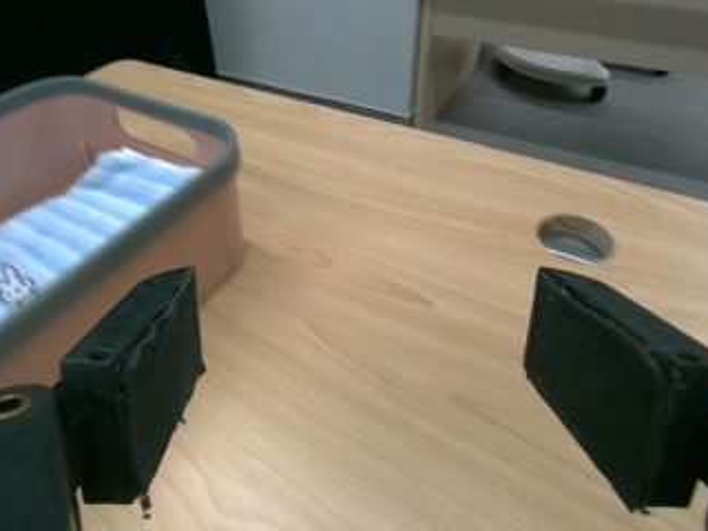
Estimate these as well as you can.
Of the spot at pixel <240, 111> and the spot at pixel <3, 507>, the one sitting further away is the spot at pixel <240, 111>.
The estimated depth of the spot at pixel <268, 167> from the camera is 0.402 m.
The spot at pixel <293, 394> has a depth from the camera of 0.251 m.
The distance separating the spot at pixel <47, 27> and the spot at pixel <293, 394> is roughly 1.280 m.
